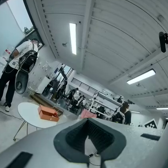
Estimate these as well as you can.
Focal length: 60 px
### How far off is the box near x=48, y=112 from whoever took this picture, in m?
Maybe 0.674m.

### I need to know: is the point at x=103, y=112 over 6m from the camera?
no

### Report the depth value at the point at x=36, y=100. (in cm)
Roughly 243.4cm.

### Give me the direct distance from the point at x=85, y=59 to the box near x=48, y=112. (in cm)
About 285.1cm apart.

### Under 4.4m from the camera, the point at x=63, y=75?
no

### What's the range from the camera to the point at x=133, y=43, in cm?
It's 120.9cm away.

